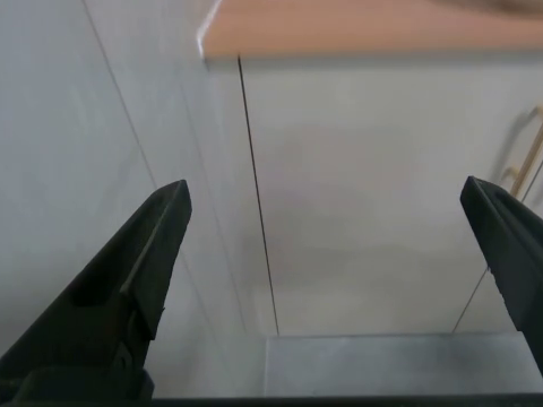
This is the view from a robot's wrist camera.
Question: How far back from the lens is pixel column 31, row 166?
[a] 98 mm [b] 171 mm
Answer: b

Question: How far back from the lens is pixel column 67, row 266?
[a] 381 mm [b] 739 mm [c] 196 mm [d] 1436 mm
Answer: c

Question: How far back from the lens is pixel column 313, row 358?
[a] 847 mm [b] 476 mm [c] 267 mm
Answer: a

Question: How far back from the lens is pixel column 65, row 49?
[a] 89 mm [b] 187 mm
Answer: b

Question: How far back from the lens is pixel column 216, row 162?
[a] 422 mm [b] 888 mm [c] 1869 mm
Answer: a

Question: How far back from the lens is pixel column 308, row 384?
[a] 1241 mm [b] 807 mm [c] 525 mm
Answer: b

